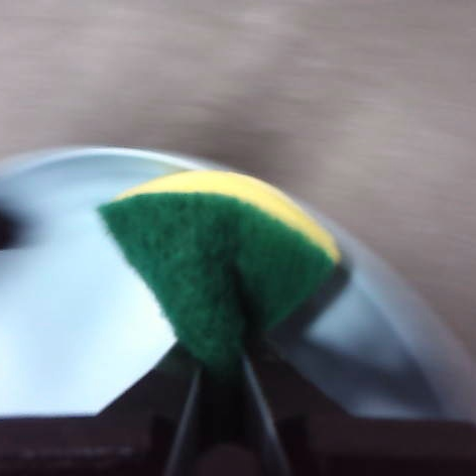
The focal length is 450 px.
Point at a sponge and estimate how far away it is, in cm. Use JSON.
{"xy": [229, 254], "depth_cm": 11.1}
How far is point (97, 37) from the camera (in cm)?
39.8
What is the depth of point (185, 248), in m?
0.107
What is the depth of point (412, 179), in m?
0.299
